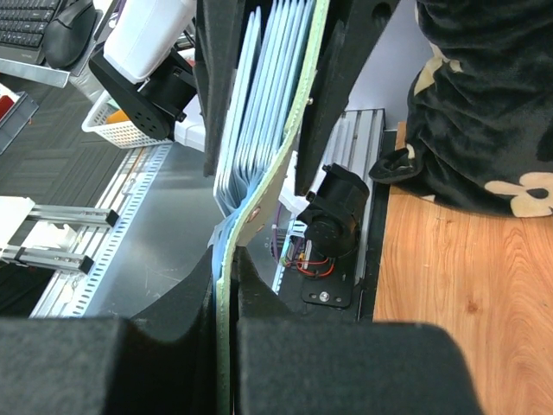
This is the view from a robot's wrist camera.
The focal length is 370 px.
**Question:** Along the viewing direction, how far away is the spot at pixel (x=517, y=181), in cm? A rough figure will do.
**Answer:** Depth: 49 centimetres.

**Question:** How much distance separates the camera from the spot at pixel (x=404, y=291), in cm? A rough figure will do.
**Answer:** Its depth is about 52 centimetres.

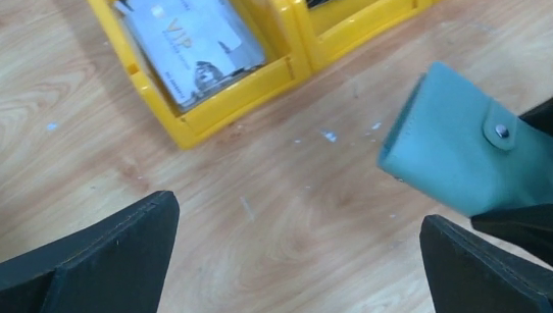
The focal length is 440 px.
**Question:** Along the viewing direction, how far away is the spot at pixel (x=340, y=275), in cm? A rough figure will do.
**Answer:** Depth: 36 centimetres.

**Question:** How much distance separates the camera from the spot at pixel (x=424, y=287), in cm? A rough figure will do.
**Answer:** Its depth is about 36 centimetres.

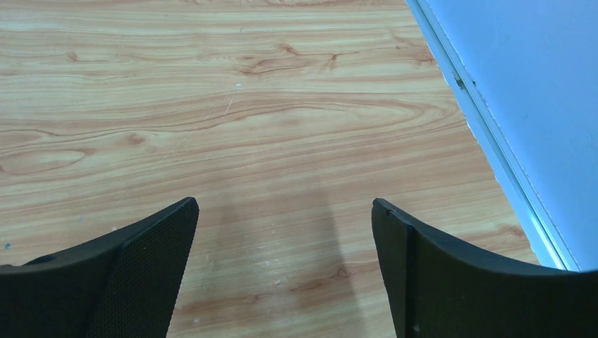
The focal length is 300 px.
**Question:** Along the viewing direction, how far away is the spot at pixel (x=104, y=51), in cm? A rough figure will do.
**Answer:** Depth: 22 centimetres.

**Question:** How much distance separates the camera from the spot at pixel (x=75, y=105), in cm? A rough figure will do.
**Answer:** Its depth is about 20 centimetres.

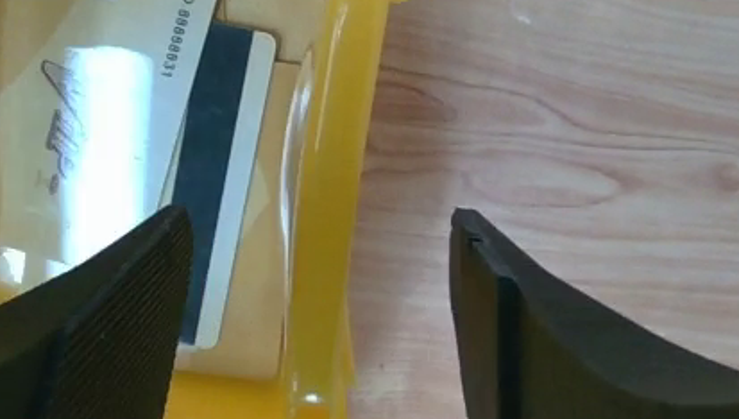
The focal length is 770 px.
**Question:** Along the viewing direction, how far away is the spot at pixel (x=385, y=56), in cm? A rough figure will do.
**Answer:** Depth: 21 centimetres.

**Question:** How much distance separates the camera from the spot at pixel (x=305, y=97), in cm? A rough figure will do.
**Answer:** Its depth is about 19 centimetres.

